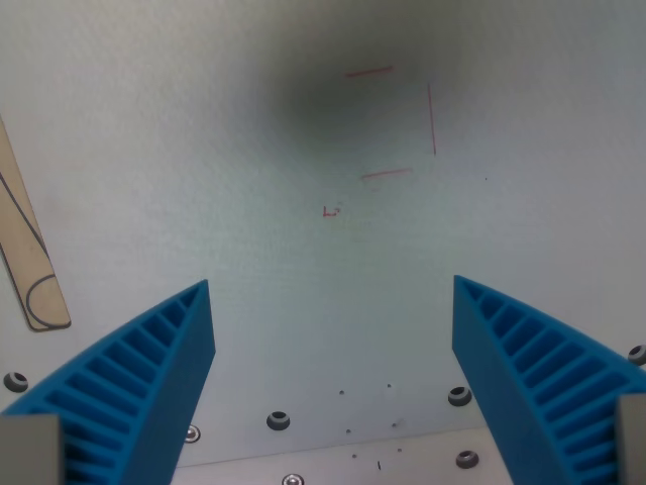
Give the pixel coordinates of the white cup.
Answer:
I don't see a white cup.
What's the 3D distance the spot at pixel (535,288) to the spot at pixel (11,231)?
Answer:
About 36.5 cm.
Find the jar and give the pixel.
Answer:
I don't see a jar.
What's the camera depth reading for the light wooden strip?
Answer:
About 42.3 cm.
